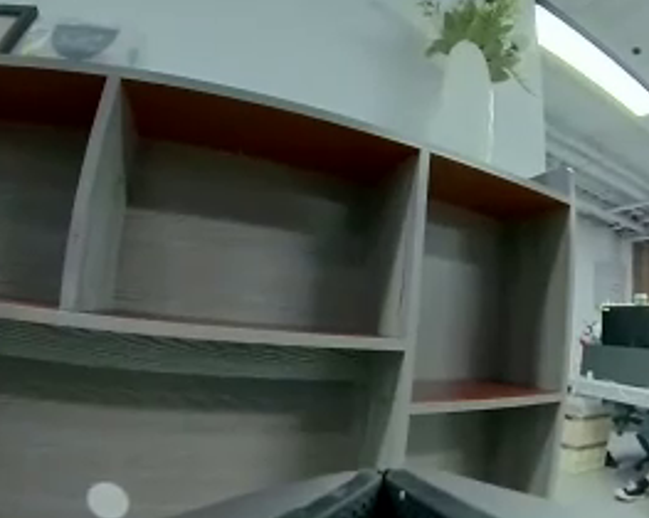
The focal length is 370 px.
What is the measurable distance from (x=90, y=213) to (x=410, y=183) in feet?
1.001

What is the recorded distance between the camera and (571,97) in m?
2.356

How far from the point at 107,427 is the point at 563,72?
297.4 centimetres

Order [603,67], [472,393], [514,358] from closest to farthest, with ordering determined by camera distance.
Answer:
1. [472,393]
2. [514,358]
3. [603,67]

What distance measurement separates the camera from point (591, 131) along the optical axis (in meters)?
2.693

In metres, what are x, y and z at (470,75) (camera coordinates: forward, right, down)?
(0.460, 0.190, -0.255)

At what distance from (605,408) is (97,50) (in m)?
3.317

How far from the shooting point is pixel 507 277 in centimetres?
54.9

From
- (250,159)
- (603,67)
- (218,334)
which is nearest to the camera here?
(218,334)

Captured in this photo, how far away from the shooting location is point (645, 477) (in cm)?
170.2

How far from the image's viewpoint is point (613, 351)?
78.35 inches

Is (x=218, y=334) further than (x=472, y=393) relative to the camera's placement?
No

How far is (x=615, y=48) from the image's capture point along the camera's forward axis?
1837 millimetres

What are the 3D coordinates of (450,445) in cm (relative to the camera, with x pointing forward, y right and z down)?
(49.6, 18.5, 28.1)

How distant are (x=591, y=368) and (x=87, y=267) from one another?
111.96 inches

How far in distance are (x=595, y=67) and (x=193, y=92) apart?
2.140 m

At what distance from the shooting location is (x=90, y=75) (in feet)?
0.964

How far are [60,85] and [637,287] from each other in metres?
5.947

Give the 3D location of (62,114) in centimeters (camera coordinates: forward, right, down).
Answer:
(36.0, -28.2, -15.7)

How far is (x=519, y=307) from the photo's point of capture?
51.6 centimetres

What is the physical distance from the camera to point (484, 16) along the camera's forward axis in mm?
455

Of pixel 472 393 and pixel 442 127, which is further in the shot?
pixel 442 127
